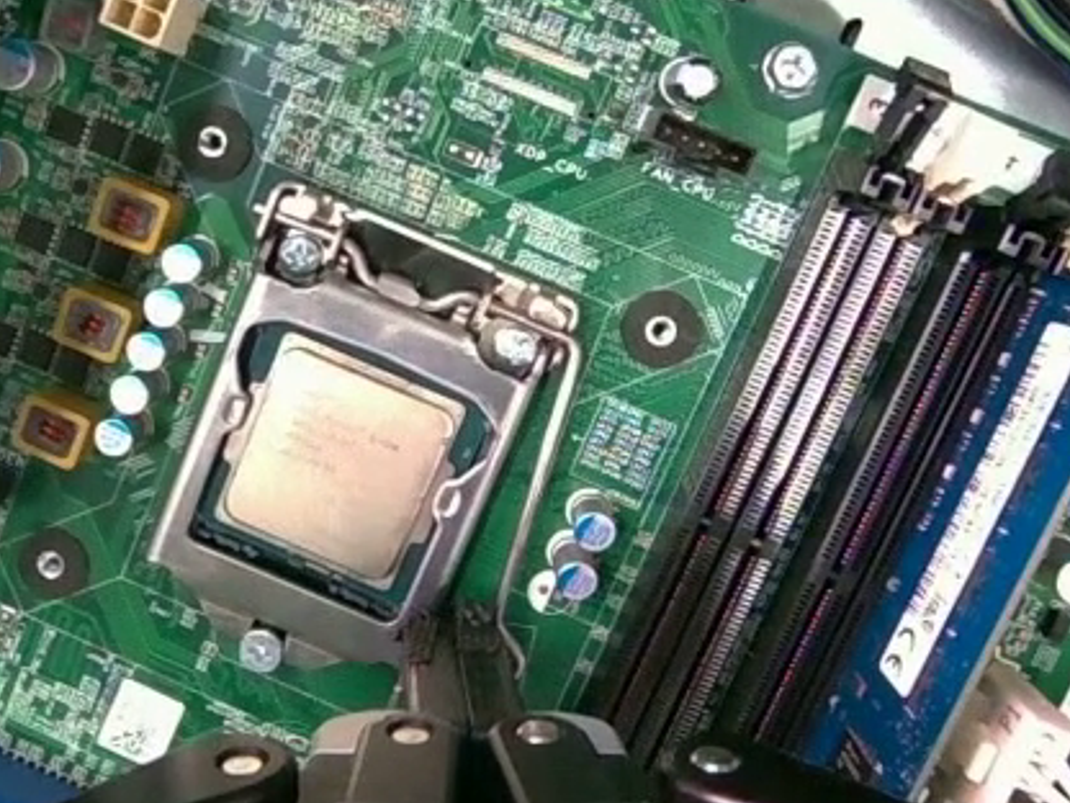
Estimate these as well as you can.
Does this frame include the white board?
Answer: No
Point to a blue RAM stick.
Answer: (988, 510)
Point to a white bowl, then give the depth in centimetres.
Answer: I don't see any white bowl in this image.
